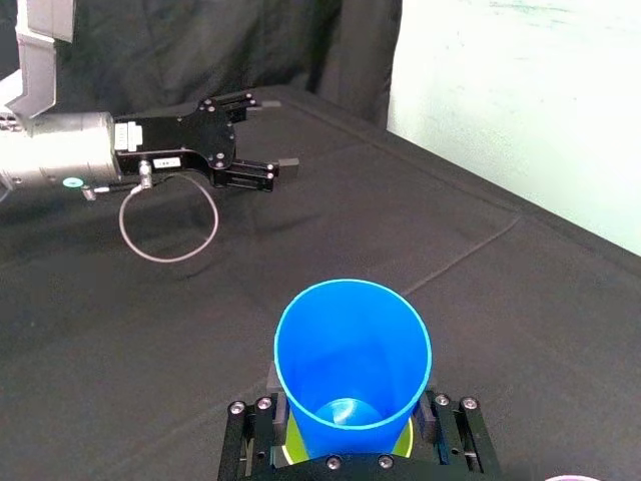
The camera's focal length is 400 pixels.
Input: Tell me the distance from the viewpoint to the surface at (38, 431). Report lengths in inches.
Output: About 10.5 in.
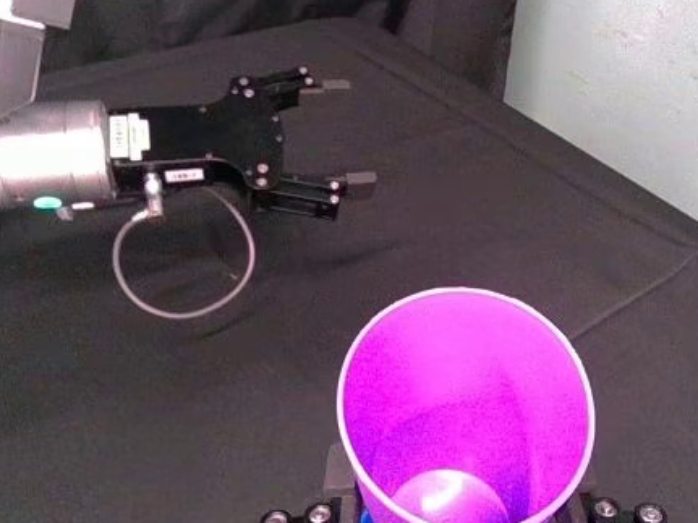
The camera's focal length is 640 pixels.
Input: Tell me the distance from the viewpoint to the surface at (642, 366). Report lengths in inches.
Output: About 15.8 in.
